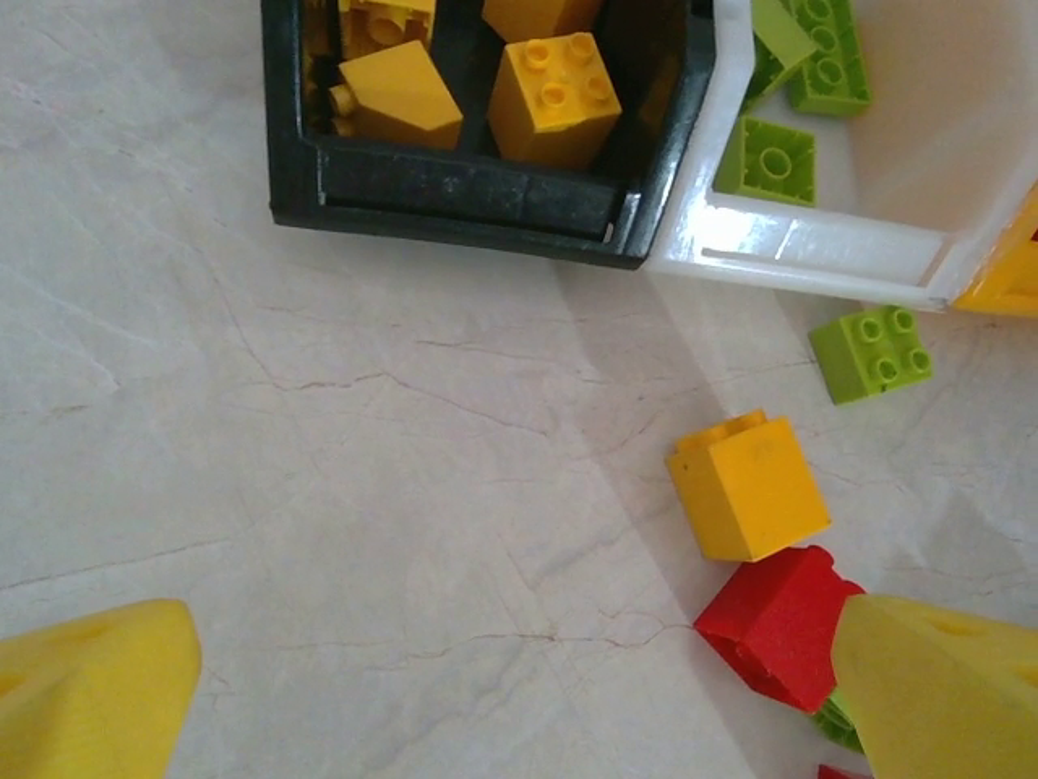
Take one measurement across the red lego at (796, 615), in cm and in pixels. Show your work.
Physical size ~ 4.7 cm
Opposite edges: (744, 680), (833, 570)
Apparent size = sqrt((833 - 744)**2 + (680 - 570)**2) = 141 px
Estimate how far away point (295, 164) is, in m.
0.181
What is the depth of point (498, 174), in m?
0.193
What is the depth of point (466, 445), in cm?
21.6
